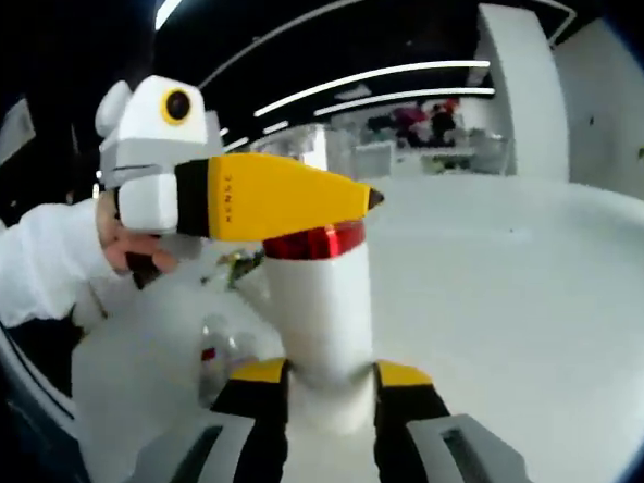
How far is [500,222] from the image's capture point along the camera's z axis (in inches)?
13.00

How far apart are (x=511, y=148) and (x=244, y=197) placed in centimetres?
277.6

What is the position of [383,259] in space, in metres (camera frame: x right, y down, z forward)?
(0.086, 0.025, 0.314)

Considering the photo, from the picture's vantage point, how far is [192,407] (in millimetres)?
142

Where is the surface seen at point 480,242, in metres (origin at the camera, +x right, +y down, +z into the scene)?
(0.238, -0.002, 0.290)

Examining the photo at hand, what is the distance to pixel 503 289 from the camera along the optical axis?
0.189 m

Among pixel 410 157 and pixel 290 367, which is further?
pixel 410 157

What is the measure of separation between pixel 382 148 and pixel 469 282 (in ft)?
5.354

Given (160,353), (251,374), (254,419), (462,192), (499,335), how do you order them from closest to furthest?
(254,419)
(251,374)
(499,335)
(160,353)
(462,192)

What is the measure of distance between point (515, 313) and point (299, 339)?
206 mm

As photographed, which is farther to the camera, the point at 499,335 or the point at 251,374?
the point at 499,335

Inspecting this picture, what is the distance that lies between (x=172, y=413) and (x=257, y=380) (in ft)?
0.524

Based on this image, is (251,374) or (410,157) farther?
(410,157)

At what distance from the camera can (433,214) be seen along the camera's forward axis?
43.1 centimetres

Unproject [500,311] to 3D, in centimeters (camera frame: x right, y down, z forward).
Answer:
(17.1, 6.5, 16.5)

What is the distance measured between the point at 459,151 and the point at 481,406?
2632 mm

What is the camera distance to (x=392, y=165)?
176.5 cm

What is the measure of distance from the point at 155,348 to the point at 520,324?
418 millimetres

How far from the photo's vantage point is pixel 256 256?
43.2 centimetres

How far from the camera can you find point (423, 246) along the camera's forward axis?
32.1 cm

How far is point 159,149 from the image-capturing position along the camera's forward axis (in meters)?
0.101

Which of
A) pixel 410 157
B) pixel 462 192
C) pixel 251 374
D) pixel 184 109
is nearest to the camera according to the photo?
pixel 251 374

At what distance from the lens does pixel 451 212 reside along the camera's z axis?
42.1 centimetres
